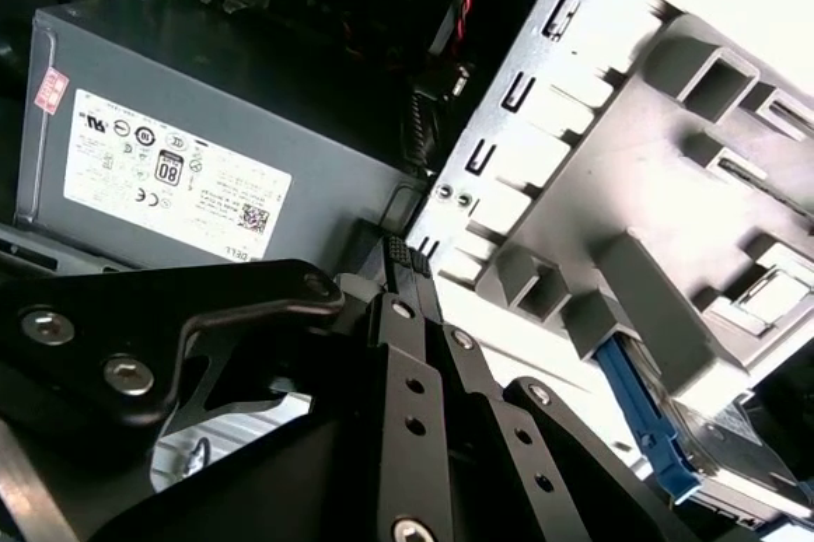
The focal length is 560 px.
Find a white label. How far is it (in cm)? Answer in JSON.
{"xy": [139, 170], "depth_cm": 19.9}
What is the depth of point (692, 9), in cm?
29.6
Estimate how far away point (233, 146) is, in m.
0.193
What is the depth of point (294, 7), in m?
0.283
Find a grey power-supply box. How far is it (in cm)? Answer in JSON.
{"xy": [195, 135], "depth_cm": 19.1}
